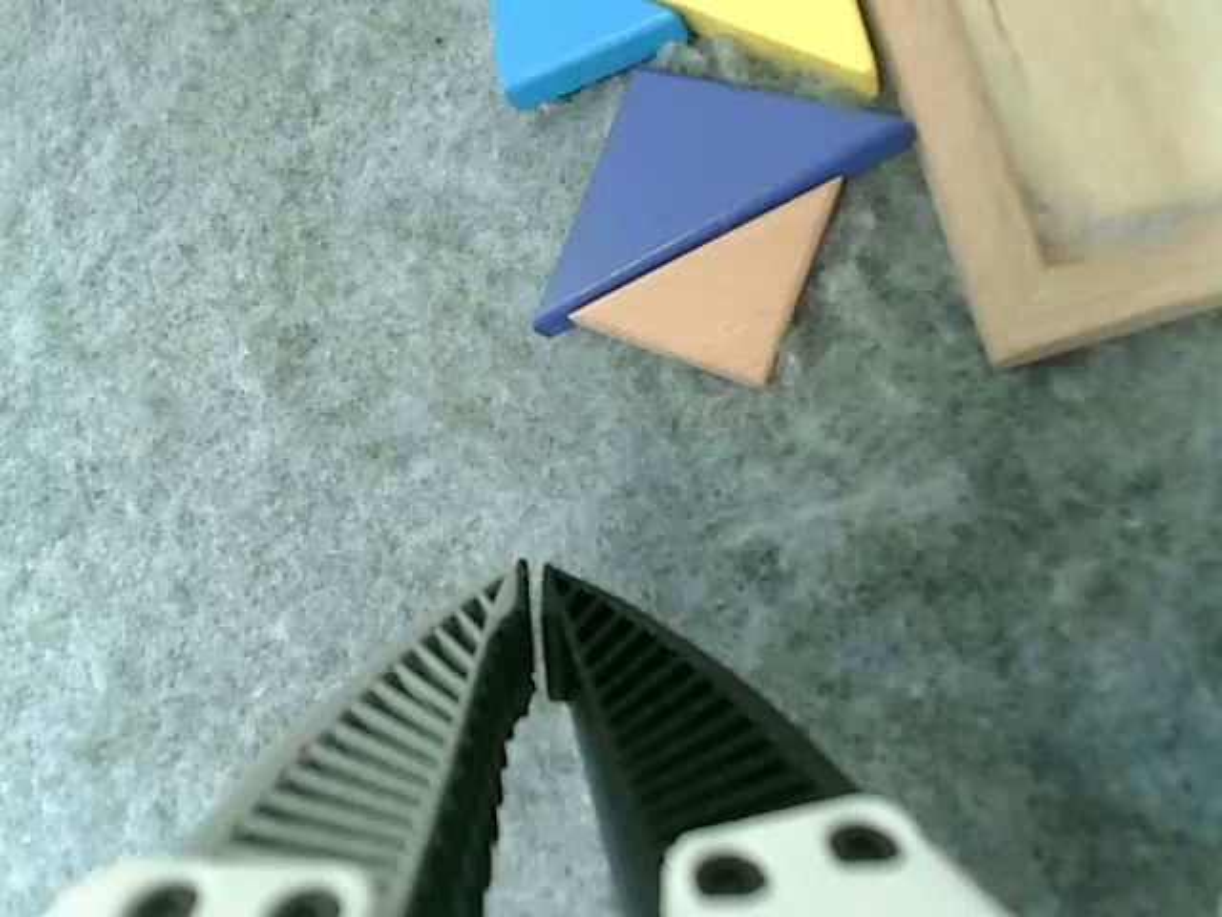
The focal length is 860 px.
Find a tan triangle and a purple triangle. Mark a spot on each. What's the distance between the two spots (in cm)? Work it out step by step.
Tan triangle: at (716, 285), depth ≈ 13.6 cm
Purple triangle: at (709, 180), depth ≈ 13.7 cm
Offset across the image ≈ 1.7 cm
Depth offset = 13.7 − 13.6 = 0.1 cm
Straight-line distance = √(offset across the image² + depth offset²) = √(1.7² + 0.1²) = 1.7 cm
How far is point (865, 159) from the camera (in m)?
0.13
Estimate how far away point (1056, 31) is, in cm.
12.5
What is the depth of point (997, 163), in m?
0.12
